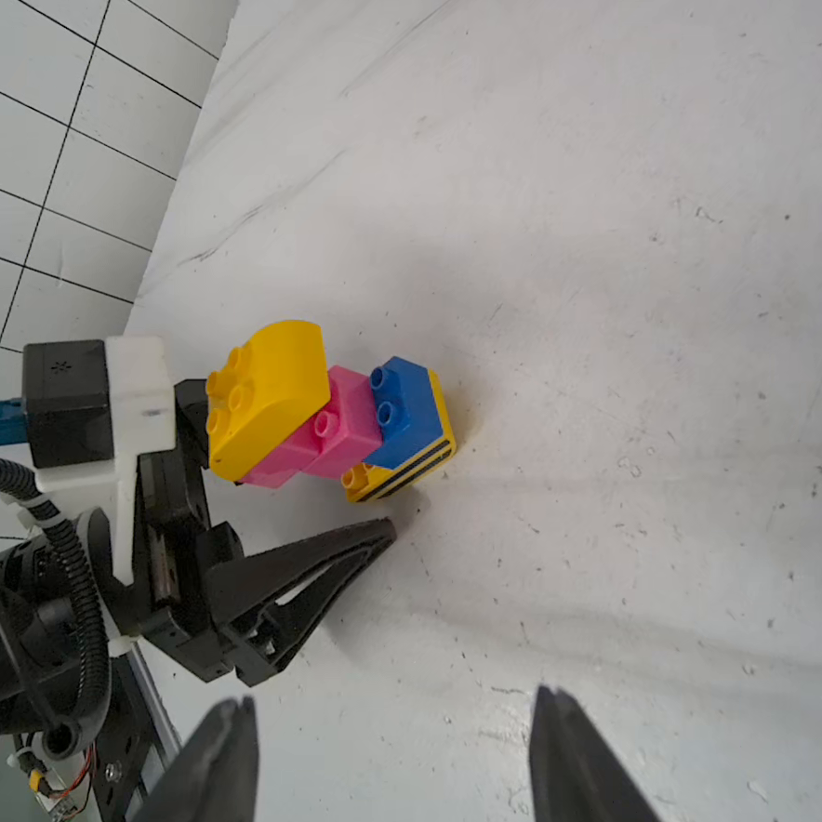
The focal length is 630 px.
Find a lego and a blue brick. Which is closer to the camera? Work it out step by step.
Lego: at (268, 389), depth ~ 22.3 cm
Blue brick: at (410, 419), depth ~ 24.7 cm
Compare the depths: 22.3 < 24.7
Closer: lego
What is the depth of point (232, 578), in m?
0.242
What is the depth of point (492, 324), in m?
0.274
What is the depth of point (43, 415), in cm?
20.1
